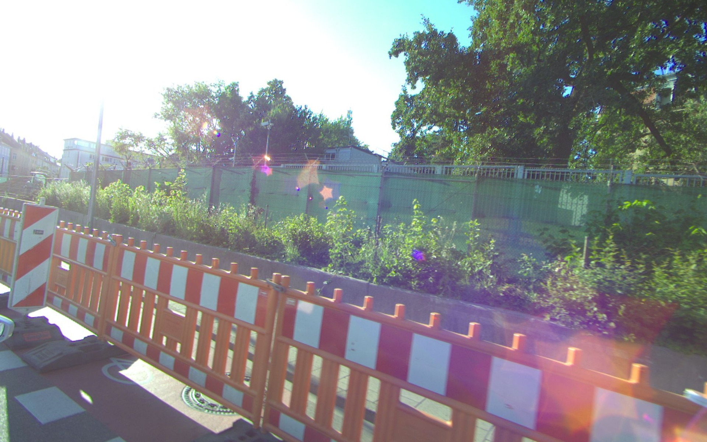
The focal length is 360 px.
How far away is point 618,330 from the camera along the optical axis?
3.62 m

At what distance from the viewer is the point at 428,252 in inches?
214

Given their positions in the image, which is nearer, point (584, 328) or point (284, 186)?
point (584, 328)

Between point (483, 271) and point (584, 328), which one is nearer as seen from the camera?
point (584, 328)

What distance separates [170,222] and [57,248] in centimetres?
522

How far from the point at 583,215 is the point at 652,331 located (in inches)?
132

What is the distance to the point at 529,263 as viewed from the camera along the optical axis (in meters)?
5.78

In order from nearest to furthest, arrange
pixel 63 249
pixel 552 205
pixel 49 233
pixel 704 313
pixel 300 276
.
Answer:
1. pixel 704 313
2. pixel 49 233
3. pixel 63 249
4. pixel 300 276
5. pixel 552 205

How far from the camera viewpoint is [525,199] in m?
7.27

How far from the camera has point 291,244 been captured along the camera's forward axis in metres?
6.48

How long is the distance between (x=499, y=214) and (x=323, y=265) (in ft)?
12.4

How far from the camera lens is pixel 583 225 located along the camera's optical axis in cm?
666

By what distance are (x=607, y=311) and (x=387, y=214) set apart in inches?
227

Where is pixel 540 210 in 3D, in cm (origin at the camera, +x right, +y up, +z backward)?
(362, 37, -710)

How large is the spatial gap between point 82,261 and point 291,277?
2.99 m

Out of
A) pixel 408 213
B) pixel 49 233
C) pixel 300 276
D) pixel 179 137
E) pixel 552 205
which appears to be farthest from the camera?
pixel 179 137

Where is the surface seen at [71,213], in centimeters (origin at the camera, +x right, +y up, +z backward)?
(-1164, 69, -1495)

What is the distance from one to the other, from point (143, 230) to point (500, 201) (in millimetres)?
9220

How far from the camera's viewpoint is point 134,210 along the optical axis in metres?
11.6

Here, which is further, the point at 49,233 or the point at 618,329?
the point at 49,233

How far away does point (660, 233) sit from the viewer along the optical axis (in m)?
5.97

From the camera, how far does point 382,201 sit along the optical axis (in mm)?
9279

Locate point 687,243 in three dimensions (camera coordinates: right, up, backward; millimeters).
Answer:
(5151, -184, -5628)
